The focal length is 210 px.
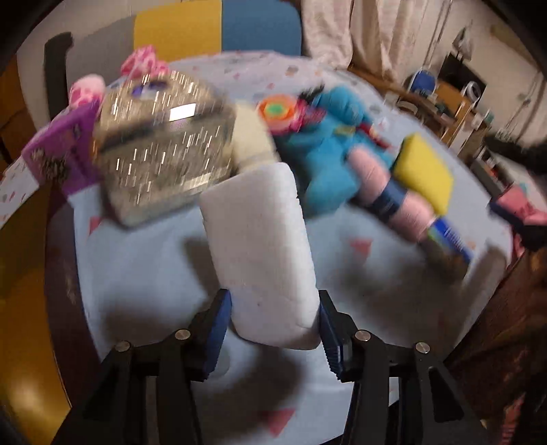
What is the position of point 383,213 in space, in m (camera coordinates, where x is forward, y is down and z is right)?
(0.201, -0.027, 0.119)

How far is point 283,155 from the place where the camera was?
231 millimetres

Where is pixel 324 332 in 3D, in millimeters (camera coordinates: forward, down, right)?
(90, 44, 25)

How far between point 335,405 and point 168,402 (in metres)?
0.131

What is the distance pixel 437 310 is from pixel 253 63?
70.4cm

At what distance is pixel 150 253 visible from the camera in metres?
0.165

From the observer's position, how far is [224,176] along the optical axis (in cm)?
19.0

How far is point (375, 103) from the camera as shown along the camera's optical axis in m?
0.531

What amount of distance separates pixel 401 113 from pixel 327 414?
29.71 inches

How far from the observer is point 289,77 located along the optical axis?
424mm

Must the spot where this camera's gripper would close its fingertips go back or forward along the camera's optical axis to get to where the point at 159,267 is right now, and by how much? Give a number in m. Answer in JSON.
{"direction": "forward", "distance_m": 0.029}

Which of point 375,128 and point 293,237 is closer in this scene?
point 293,237

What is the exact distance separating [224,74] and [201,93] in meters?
0.455

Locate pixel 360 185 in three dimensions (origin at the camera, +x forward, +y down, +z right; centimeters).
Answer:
(19.9, -5.5, 9.2)

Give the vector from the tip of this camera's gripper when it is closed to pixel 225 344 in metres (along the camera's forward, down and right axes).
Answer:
(0.004, 0.041, -0.033)

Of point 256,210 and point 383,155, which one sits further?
point 383,155

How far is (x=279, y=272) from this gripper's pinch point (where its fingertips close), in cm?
3.8

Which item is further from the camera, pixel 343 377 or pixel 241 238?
pixel 241 238

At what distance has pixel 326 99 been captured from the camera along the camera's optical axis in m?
0.225

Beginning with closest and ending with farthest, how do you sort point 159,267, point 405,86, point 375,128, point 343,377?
point 343,377 < point 159,267 < point 375,128 < point 405,86

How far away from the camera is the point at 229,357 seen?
0.426 feet

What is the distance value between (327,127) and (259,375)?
0.242 metres

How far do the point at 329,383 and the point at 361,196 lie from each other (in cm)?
17.9

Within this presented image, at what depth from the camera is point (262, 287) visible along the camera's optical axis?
105 millimetres

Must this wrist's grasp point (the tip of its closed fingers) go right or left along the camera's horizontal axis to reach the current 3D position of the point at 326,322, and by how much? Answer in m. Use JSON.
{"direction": "right", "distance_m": 0.025}

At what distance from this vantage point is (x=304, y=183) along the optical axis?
8.26 inches

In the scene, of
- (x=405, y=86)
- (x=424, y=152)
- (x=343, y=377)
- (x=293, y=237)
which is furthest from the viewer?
(x=405, y=86)
